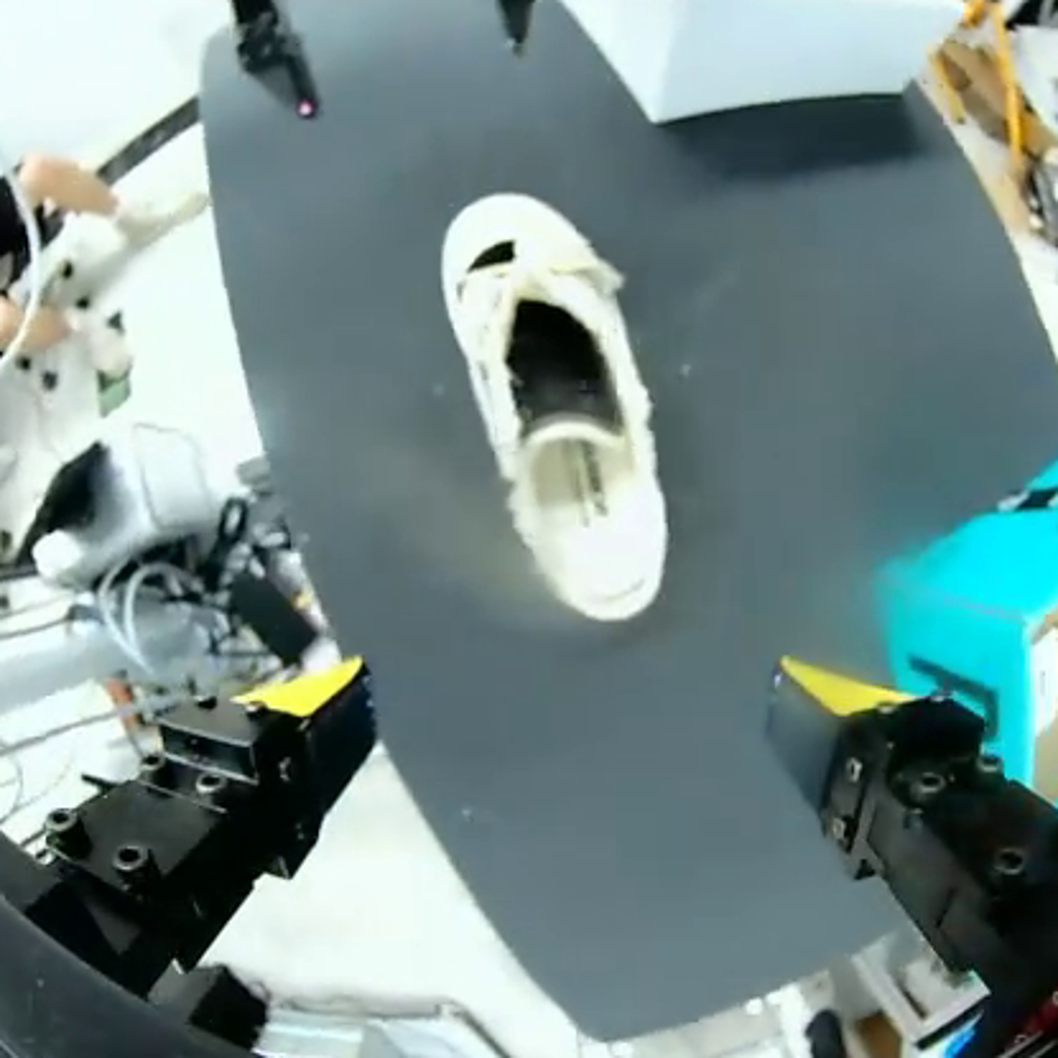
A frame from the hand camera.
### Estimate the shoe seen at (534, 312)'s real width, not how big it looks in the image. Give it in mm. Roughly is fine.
83 millimetres.

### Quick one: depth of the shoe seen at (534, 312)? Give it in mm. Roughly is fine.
281 millimetres.

